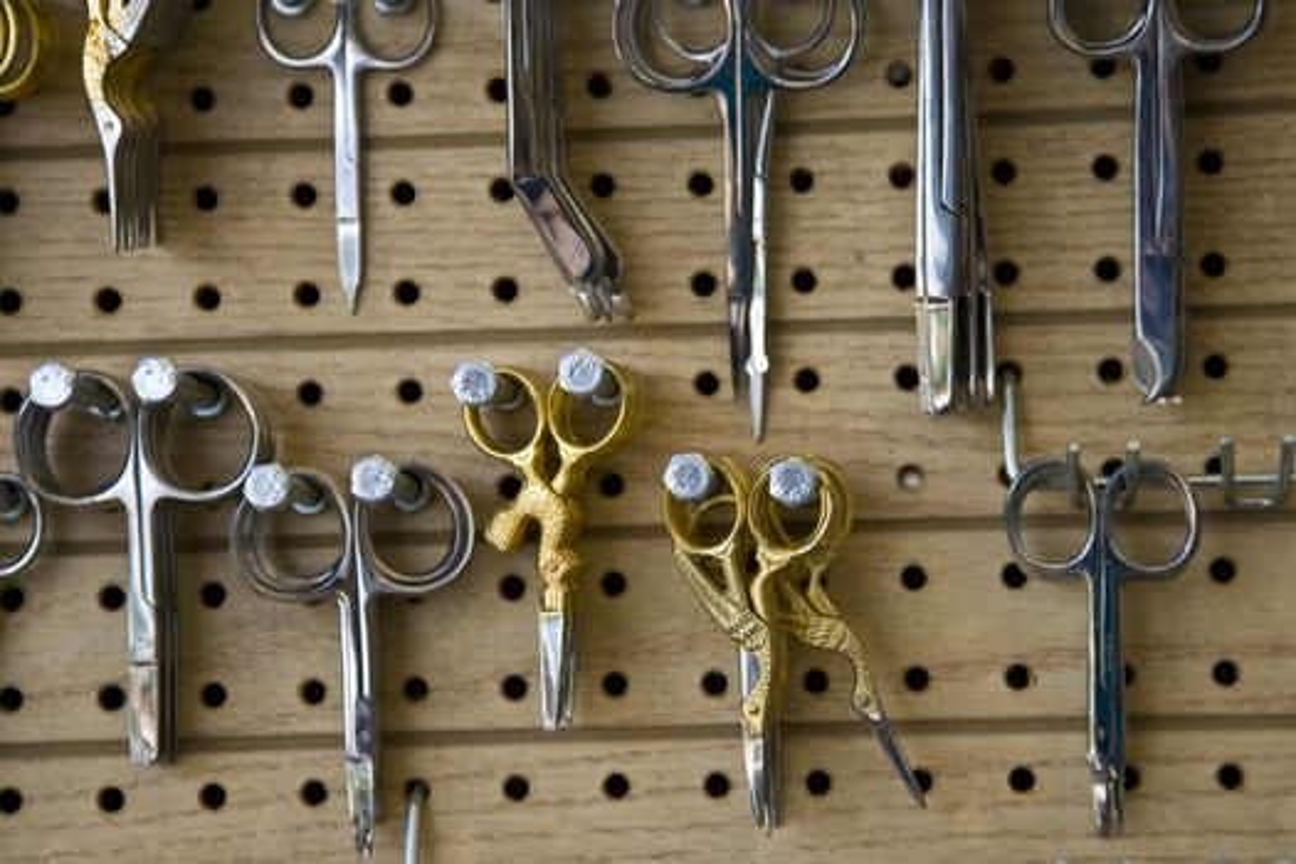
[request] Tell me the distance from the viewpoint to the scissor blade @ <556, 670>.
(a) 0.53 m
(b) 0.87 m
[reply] (b)
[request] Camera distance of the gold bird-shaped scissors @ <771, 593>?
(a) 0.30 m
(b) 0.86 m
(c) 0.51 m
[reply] (b)
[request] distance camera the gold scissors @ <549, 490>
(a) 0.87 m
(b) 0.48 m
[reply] (a)
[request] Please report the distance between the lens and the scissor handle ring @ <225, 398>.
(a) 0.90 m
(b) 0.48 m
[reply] (a)
